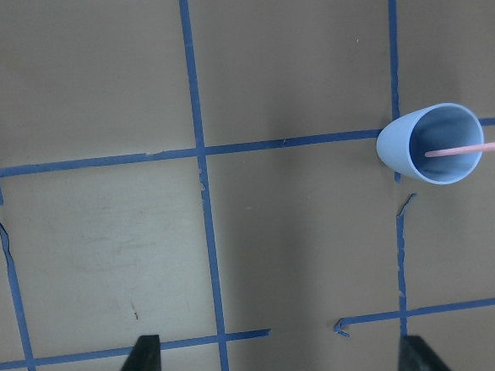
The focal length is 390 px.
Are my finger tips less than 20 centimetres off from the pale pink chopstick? no
